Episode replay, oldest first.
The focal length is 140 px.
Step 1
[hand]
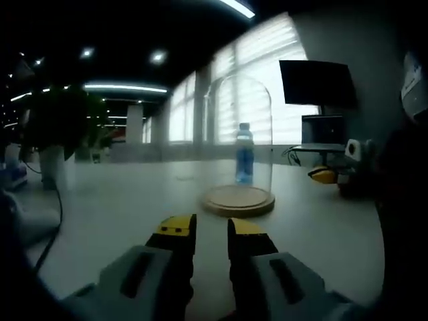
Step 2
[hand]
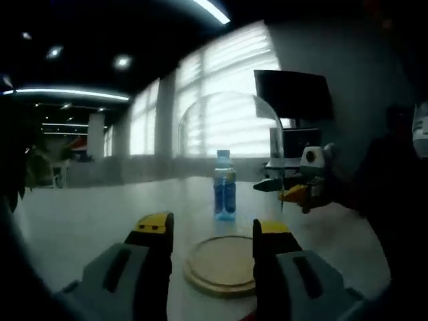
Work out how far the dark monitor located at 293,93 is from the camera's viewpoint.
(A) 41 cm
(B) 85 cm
(B) 85 cm
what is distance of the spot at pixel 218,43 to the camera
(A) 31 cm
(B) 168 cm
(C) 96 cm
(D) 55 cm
(B) 168 cm
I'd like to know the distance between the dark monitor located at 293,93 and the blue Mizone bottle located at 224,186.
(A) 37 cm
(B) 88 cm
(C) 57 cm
(B) 88 cm
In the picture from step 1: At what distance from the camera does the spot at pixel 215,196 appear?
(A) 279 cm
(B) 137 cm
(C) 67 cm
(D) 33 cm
(D) 33 cm
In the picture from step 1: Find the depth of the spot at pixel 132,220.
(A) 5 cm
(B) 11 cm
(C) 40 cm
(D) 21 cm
(D) 21 cm
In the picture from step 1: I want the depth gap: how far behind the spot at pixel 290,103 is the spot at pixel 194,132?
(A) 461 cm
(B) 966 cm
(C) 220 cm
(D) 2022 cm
(C) 220 cm
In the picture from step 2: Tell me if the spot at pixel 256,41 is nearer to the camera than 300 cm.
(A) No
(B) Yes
(B) Yes
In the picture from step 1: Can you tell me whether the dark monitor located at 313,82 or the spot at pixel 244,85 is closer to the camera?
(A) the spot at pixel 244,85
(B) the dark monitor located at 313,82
(A) the spot at pixel 244,85
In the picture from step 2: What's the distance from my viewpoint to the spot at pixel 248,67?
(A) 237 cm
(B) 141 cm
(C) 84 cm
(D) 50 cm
(B) 141 cm
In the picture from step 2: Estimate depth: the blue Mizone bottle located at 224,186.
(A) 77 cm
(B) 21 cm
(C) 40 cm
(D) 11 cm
(C) 40 cm
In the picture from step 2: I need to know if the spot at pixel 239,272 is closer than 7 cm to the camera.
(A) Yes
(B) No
(B) No
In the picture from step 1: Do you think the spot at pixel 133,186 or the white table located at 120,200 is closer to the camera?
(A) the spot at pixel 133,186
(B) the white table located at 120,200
(B) the white table located at 120,200
